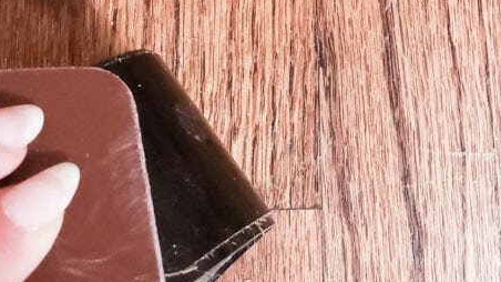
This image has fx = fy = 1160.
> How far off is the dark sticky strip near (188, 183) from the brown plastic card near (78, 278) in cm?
4.1
